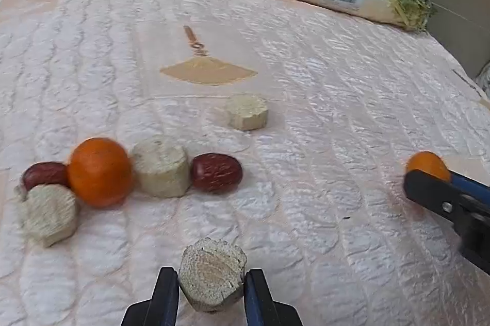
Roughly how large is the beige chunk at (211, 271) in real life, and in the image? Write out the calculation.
Real size ≈ 2.7 cm
Endpoints: (206, 311), (216, 240)
Size in the image = √((216 - 206)² + (311 - 240)²) = 72 px
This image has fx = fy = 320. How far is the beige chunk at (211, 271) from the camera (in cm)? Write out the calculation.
Distance = focal length × real size / size in the image = 320 × 2.7 / 72 = 12.0 cm
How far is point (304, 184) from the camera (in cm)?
18.3
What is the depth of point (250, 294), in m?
0.104
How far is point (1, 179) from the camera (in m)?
0.160
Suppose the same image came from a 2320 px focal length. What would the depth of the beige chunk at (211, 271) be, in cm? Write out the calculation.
Distance = focal length × real size / size in the image = 2320 × 2.7 / 72 = 87.0 cm
